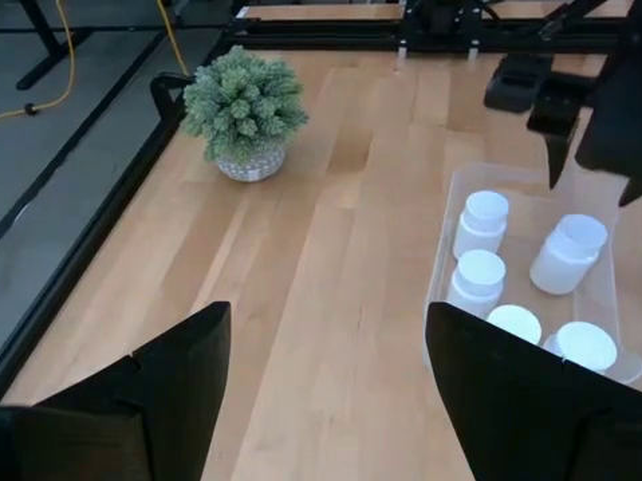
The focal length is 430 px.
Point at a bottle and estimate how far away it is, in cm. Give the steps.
Pixel: (568, 255)
Endpoints: (541, 288), (595, 218)
Apparent span = sqrt((595 - 541)**2 + (288 - 218)**2) = 88 px
Real span ~ 8.0 cm
Distance = focal length * real span / apparent span = 430 * 8.0 / 88 = 39.1 cm
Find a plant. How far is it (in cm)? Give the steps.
Pixel: (247, 114)
Endpoints: (193, 134), (294, 73)
Apparent span = sqrt((294 - 193)**2 + (134 - 73)**2) = 118 px
Real span ~ 14.0 cm
Distance = focal length * real span / apparent span = 430 * 14.0 / 118 = 51.0 cm
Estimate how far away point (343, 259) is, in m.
0.476
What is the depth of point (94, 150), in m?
2.333
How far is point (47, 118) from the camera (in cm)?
262.9
